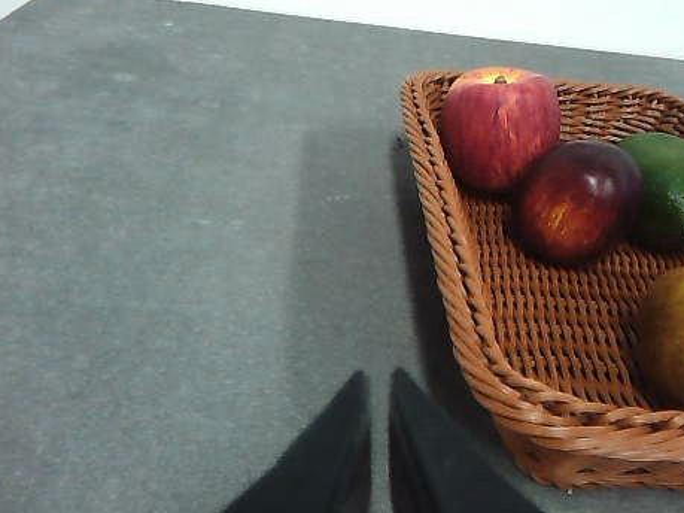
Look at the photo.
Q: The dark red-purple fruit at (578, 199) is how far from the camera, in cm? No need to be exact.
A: 32
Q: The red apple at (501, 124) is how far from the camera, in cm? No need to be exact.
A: 36
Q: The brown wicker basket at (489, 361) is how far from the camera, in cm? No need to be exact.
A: 21
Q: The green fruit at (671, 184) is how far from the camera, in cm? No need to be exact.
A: 34
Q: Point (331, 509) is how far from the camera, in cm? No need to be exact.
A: 8
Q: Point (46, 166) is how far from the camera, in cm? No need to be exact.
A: 40
